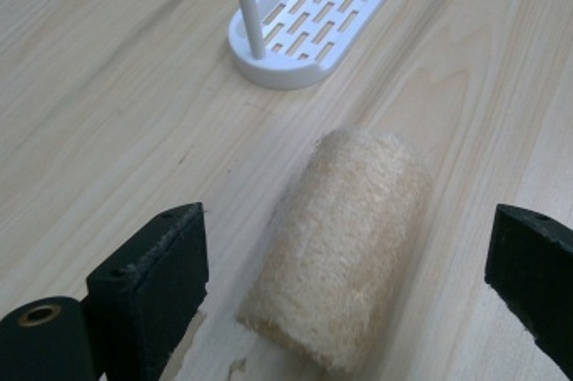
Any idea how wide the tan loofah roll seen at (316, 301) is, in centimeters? 4.7
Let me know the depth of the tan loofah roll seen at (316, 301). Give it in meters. 0.110
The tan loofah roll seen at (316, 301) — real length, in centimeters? 7.9
